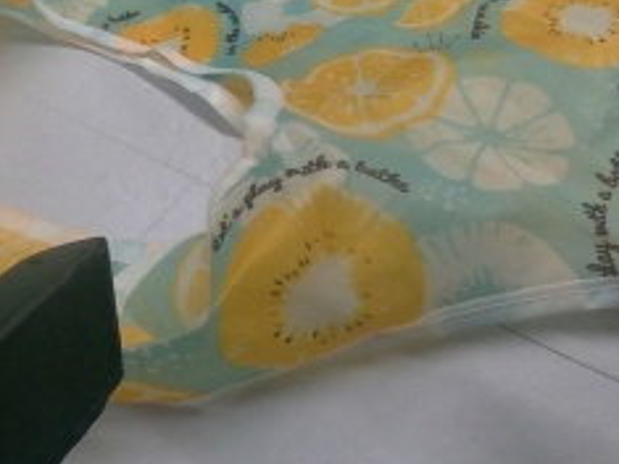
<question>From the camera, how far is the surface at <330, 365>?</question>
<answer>5.8 in</answer>
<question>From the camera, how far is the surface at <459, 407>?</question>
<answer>5.4 in</answer>
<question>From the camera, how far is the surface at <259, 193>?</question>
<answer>5.1 in</answer>
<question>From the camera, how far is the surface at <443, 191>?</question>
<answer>5.2 in</answer>
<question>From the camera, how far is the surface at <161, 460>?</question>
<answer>5.6 in</answer>
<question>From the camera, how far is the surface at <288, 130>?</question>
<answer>5.7 in</answer>
